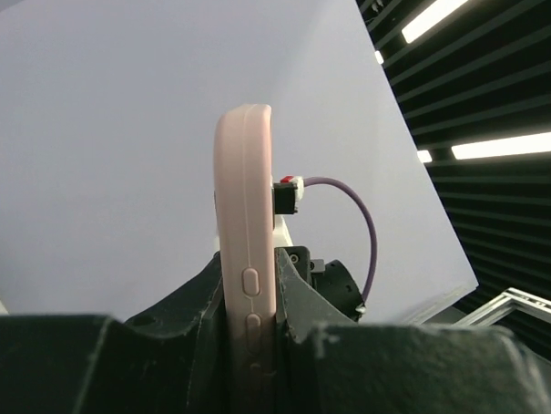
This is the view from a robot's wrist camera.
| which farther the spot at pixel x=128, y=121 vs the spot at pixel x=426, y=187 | spot at pixel x=426, y=187 |
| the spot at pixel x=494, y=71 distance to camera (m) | 1.973 |
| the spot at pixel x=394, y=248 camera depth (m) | 0.880 |
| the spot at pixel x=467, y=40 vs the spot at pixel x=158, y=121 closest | spot at pixel x=158, y=121 |
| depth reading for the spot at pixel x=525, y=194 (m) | 2.275 |
